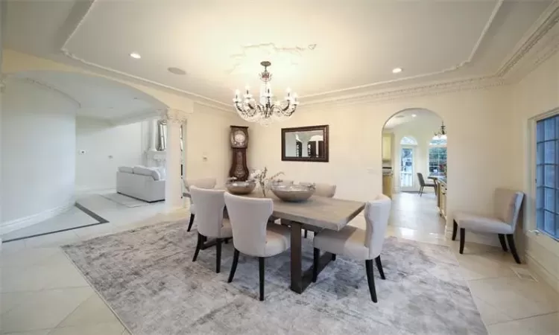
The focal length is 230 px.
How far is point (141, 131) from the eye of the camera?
9.23 meters

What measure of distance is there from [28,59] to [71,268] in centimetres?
267

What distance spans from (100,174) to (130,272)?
7.65 m

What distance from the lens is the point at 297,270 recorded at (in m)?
2.14

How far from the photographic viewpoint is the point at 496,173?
3.33 m

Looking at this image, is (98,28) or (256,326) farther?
(98,28)

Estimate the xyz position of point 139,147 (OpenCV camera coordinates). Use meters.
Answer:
(-5.63, -0.83, 9.21)

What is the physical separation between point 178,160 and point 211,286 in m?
3.34

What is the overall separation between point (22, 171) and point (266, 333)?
16.1 ft

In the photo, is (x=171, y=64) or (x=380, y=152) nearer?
(x=171, y=64)

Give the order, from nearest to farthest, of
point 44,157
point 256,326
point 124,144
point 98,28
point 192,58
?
point 256,326 → point 98,28 → point 192,58 → point 44,157 → point 124,144

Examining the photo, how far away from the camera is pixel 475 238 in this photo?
343 centimetres

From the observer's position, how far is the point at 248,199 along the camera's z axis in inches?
78.2

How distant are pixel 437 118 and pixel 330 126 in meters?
5.49

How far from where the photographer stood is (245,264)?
8.73 ft

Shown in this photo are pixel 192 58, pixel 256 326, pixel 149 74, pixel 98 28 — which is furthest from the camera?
pixel 149 74

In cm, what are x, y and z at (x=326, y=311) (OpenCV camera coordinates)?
(39, 118, 187)

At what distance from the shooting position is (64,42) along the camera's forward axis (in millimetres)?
2561

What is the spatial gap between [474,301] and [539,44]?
99.3 inches

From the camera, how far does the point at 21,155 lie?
384 centimetres

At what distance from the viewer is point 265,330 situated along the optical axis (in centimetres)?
166

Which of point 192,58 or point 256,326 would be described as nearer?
point 256,326

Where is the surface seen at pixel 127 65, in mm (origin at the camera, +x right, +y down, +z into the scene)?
(-2129, -1421, 3195)
